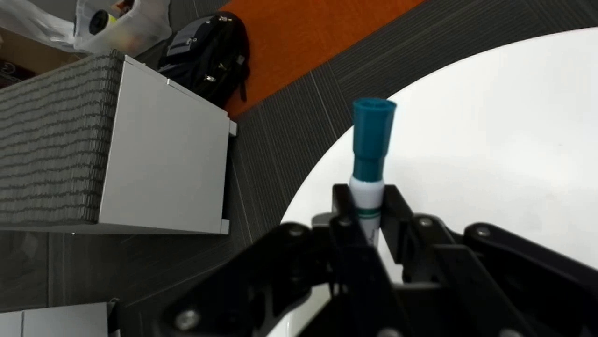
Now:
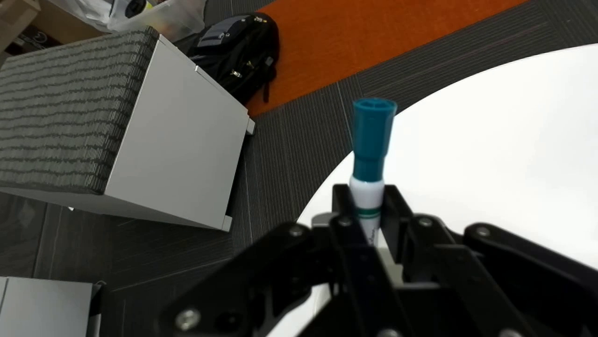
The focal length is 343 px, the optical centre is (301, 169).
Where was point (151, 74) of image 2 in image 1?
[123, 97]
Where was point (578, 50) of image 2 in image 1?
[504, 49]
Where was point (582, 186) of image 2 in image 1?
[516, 180]
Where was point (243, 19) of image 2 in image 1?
[208, 21]
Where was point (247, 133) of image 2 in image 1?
[231, 135]
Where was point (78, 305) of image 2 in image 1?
[96, 325]
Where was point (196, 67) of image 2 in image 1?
[168, 80]
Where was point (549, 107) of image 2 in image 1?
[483, 107]
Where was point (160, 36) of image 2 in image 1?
[126, 57]
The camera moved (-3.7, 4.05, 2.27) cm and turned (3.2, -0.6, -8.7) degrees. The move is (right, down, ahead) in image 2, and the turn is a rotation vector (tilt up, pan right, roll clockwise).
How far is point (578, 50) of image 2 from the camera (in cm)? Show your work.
Match in image 1: (504, 49)
Lens distortion: small
Without the rotation = (504, 49) rotated by (-3.2, 0.6, 8.7) degrees = (520, 101)
Shift in x = 520 - 578 = -58 px
Pixels from centre = 520 - 301 = 219 px
Depth = (focal length * move right - pixels from centre * move ahead) / shift = (343 * (-3.7) - 219 * 2.27) / (-58) = (-1269.1 - 497.13) / (-58) = -1766.23 / (-58) = 30.5 cm
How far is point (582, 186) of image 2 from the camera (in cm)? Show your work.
Match in image 1: (516, 180)
Lens distortion: small
Without the rotation = (516, 180) rotated by (-3.2, 0.6, 8.7) degrees = (517, 232)
Shift in x = 517 - 582 = -65 px
Pixels from centre = 517 - 301 = 216 px
Depth = (focal length * move right - pixels from centre * move ahead) / shift = (343 * (-3.7) - 216 * 2.27) / (-65) = (-1269.1 - 490.32) / (-65) = -1759.42 / (-65) = 27.1 cm
